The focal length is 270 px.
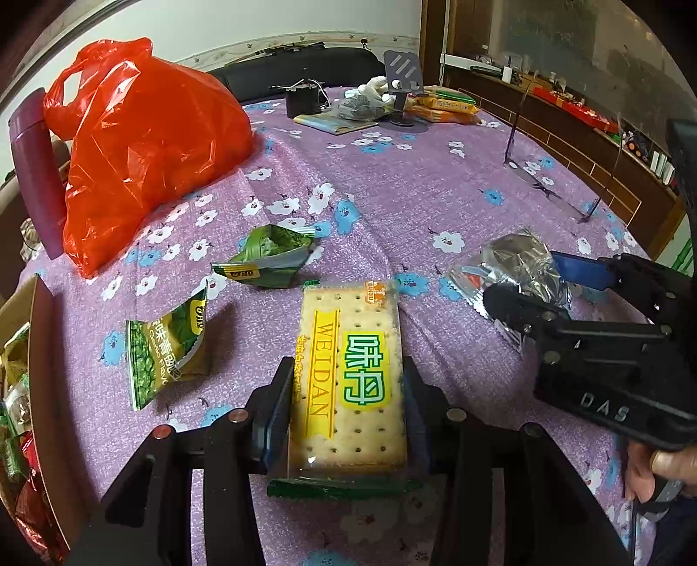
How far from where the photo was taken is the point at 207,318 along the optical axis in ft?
0.470

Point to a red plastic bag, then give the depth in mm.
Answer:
[140,156], 161 mm

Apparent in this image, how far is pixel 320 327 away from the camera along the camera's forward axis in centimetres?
12.1

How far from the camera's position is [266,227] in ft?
0.487

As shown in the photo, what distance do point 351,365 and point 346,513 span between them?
0.068 metres

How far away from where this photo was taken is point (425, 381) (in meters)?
0.123

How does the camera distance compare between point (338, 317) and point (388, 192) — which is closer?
point (338, 317)

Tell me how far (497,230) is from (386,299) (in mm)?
135

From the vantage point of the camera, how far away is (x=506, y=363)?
0.416ft

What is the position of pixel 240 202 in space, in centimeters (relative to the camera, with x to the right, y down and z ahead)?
(-9.3, -7.8, 20.9)

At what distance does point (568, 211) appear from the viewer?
0.729ft

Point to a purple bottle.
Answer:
(32, 174)

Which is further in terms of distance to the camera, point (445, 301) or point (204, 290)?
point (445, 301)

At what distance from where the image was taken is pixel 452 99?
33.4 cm

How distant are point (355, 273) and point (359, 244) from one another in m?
0.023

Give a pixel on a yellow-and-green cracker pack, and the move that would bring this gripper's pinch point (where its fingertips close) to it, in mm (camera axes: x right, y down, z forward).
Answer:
(351, 375), offset (2, -1, -24)

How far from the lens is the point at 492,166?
26.2 cm

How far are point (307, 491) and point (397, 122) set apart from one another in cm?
43.2

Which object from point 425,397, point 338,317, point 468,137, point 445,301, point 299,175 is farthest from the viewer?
point 468,137

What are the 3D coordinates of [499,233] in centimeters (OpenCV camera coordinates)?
(12.4, -4.9, 19.1)
